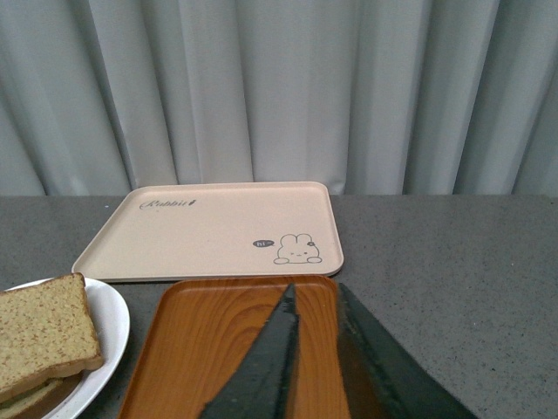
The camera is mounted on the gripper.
to reach the wood-grain tray at (206, 325) do the jaws go right? (yes/no) No.
does the gripper need to shift left to line up with the plate at (107, 305)
(yes/no) Yes.
what's the forward distance to the plate at (107, 305) from the fingertips along the approach axis
No need to be exact. Reply in plain English. The approach-axis offset between the TCP and the plate at (107, 305) is 210mm.
